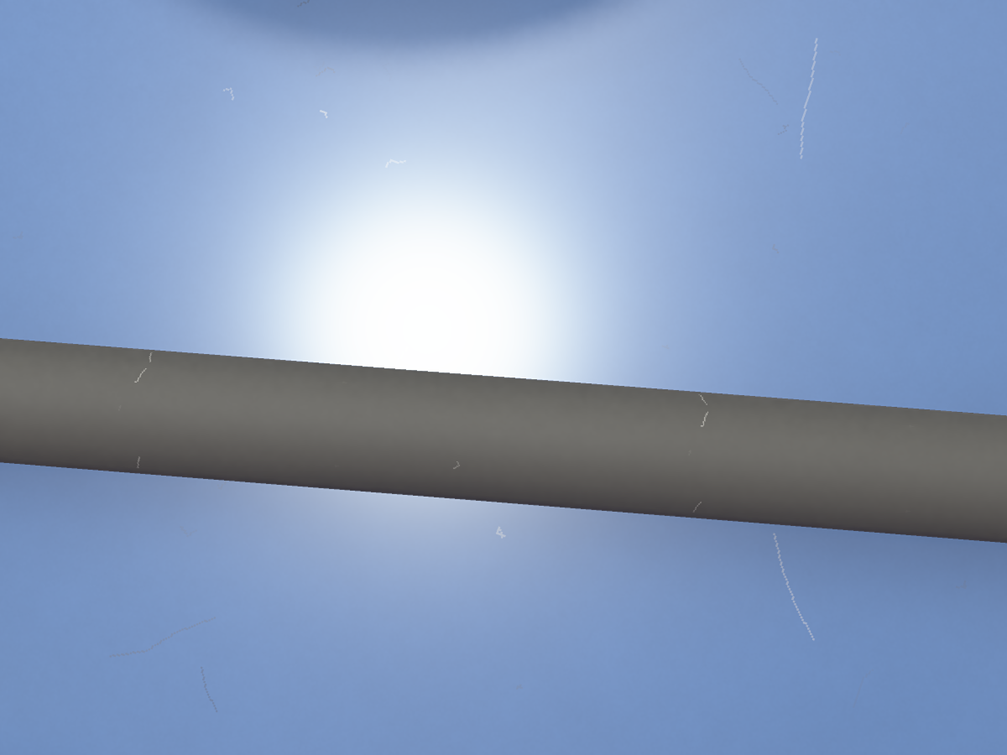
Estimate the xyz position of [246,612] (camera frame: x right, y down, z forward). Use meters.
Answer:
(-0.054, 0.049, 0.234)

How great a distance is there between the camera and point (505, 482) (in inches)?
8.39

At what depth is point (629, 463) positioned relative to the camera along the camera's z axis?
210mm

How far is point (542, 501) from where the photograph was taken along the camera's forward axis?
21.7 centimetres

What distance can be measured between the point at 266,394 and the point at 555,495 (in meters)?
0.058

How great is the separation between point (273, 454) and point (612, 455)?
6.4 centimetres

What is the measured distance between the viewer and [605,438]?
210 millimetres

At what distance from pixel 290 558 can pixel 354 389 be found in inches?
1.73

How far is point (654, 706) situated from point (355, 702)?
0.062 m

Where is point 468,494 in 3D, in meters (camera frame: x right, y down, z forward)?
(-0.007, 0.023, 0.217)

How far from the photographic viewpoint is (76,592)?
23.5 cm

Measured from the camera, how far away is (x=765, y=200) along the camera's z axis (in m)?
0.240

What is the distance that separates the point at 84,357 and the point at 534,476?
0.297 feet

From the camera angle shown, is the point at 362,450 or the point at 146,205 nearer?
the point at 362,450

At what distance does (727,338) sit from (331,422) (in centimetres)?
8.6

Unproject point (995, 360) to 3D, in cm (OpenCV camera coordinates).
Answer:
(10.4, -0.4, 23.6)

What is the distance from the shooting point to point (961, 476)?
208 mm

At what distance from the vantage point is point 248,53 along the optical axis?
0.805ft

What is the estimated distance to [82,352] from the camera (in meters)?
0.219

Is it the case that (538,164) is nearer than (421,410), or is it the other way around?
(421,410)
